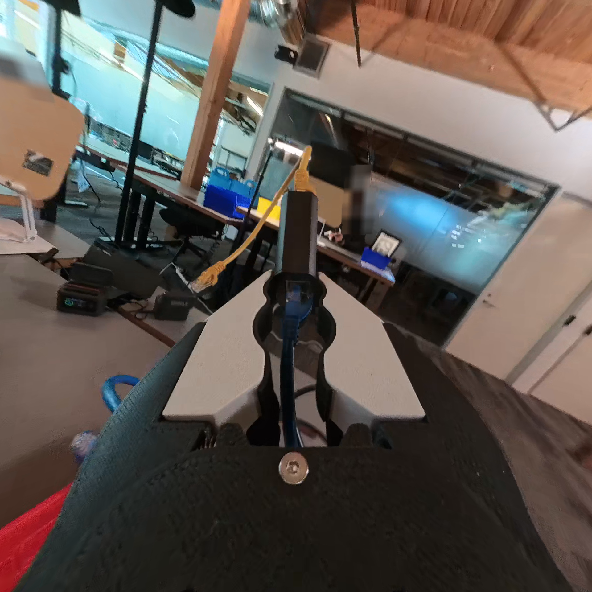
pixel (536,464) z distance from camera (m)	2.0
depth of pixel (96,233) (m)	2.5
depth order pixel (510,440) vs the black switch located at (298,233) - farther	pixel (510,440)
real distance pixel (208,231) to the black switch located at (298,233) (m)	2.7
